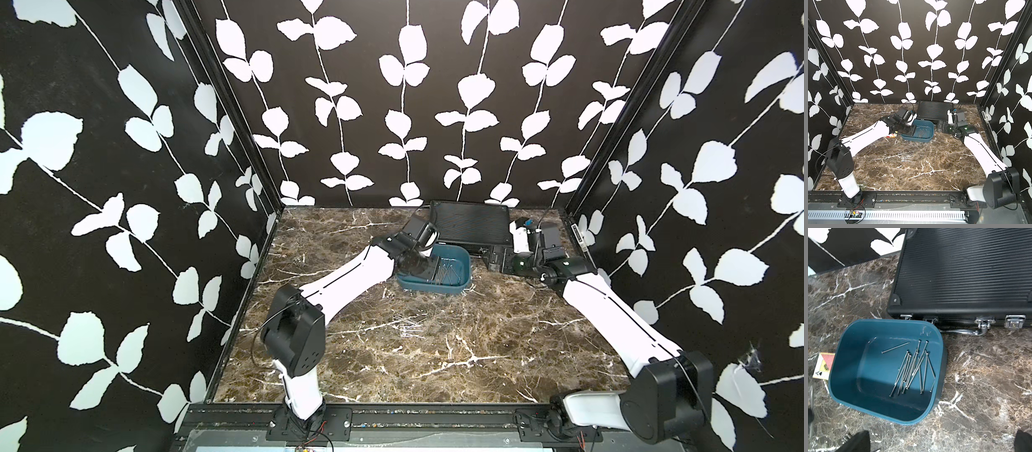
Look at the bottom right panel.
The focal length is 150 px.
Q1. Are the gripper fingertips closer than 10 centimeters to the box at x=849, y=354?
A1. No

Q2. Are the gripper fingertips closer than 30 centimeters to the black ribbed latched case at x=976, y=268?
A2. Yes

